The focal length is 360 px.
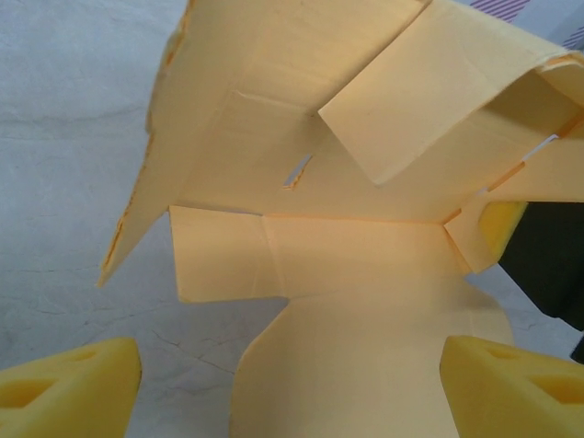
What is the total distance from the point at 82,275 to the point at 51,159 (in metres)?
0.081

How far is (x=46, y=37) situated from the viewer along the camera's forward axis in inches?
10.45

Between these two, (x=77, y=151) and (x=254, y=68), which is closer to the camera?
(x=254, y=68)

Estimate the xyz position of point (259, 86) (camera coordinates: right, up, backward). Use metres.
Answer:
(-0.009, 0.039, -0.106)

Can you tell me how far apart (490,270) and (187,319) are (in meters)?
0.263

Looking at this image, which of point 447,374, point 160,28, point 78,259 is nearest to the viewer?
point 447,374

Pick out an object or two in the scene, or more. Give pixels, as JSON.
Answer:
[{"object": "paper box", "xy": [366, 274]}]

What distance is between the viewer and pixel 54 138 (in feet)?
0.761

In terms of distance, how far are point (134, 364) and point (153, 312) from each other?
0.403 feet

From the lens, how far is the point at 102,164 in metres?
0.236

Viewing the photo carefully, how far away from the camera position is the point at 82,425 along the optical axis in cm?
6.9

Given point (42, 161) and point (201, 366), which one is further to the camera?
point (42, 161)

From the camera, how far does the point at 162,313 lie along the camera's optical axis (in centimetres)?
20.7

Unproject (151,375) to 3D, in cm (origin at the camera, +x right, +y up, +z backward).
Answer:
(-7.5, -8.4, -19.1)

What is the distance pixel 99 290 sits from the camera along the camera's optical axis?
0.201 m

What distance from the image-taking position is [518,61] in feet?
0.261

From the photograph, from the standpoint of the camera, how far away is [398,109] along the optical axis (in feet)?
0.311
